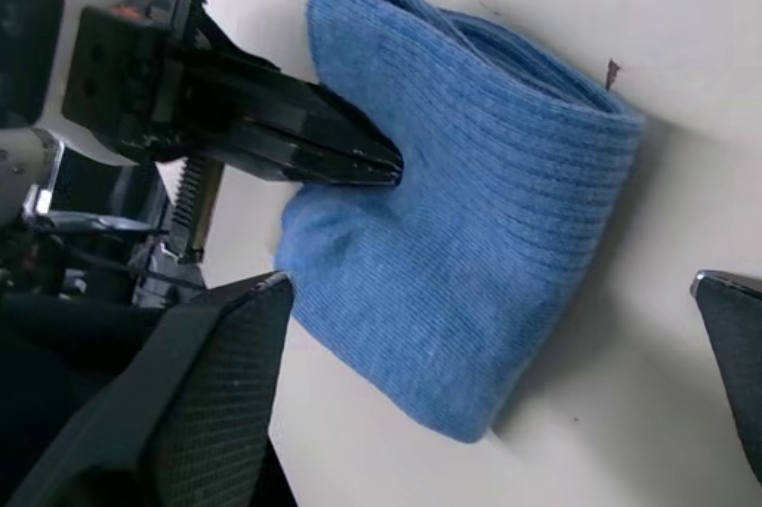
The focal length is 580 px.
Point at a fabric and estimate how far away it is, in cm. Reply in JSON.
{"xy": [438, 280], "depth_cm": 14.2}
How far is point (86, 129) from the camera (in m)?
0.18
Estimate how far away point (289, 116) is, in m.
0.18
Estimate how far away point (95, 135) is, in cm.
18.7
